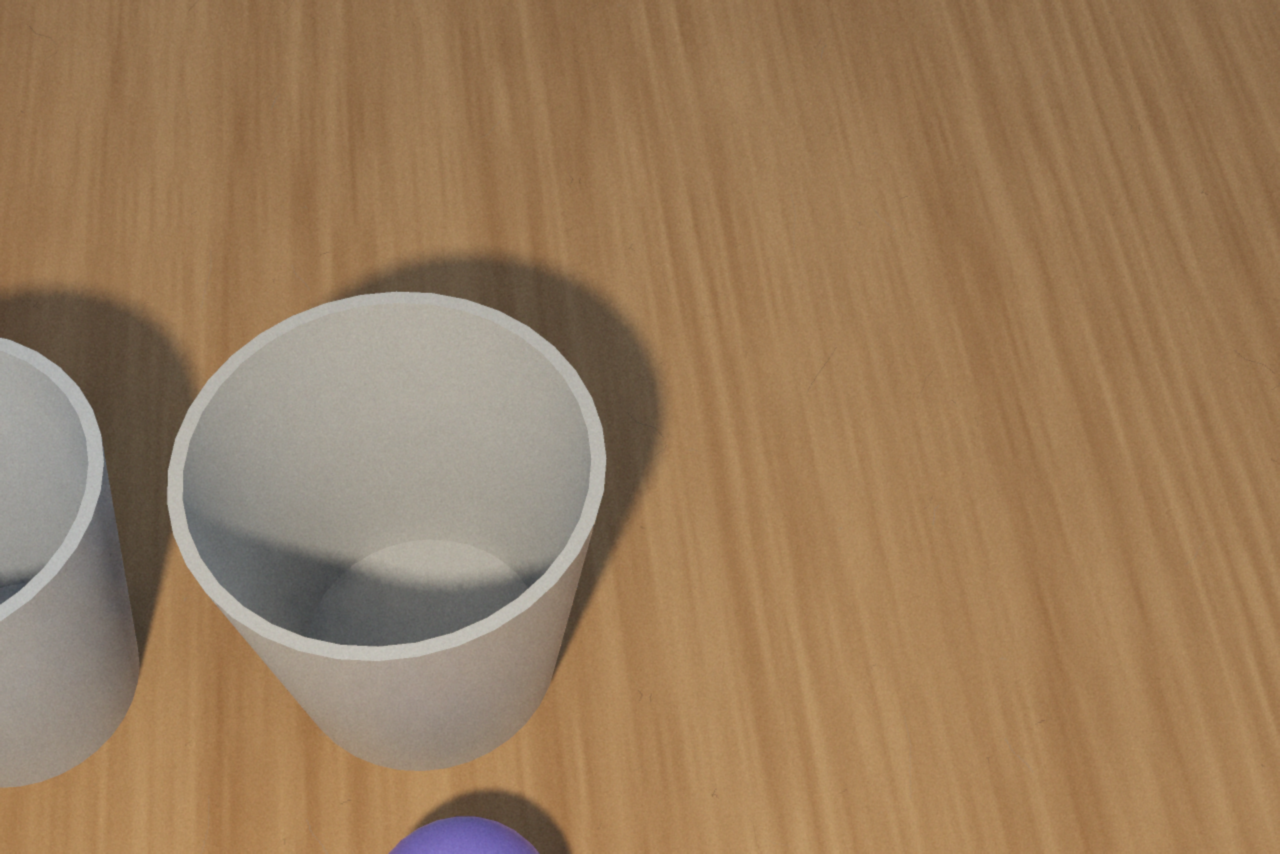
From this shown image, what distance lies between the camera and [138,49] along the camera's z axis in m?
0.562

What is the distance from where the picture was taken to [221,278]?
51.5 centimetres

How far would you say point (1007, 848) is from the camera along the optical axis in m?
0.424

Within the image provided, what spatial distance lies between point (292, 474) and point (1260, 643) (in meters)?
0.228

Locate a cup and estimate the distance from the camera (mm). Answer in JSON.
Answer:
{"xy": [395, 517], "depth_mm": 457}

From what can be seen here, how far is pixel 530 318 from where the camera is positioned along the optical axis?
1.662ft

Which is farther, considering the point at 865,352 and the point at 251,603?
the point at 865,352

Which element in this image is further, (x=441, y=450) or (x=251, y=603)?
(x=441, y=450)

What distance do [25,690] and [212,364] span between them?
0.425ft

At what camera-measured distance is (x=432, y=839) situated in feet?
1.272

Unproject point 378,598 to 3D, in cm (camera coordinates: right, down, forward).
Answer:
(-6.2, 4.1, 45.5)

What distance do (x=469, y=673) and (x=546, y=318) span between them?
0.148 meters

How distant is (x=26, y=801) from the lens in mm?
432

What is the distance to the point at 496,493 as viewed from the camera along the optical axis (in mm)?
445

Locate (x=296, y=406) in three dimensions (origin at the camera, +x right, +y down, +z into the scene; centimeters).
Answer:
(-7.5, -0.4, 41.8)

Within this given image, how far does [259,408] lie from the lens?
410mm

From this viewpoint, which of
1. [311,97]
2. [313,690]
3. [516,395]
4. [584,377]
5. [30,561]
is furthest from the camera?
[311,97]

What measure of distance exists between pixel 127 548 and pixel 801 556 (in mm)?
164
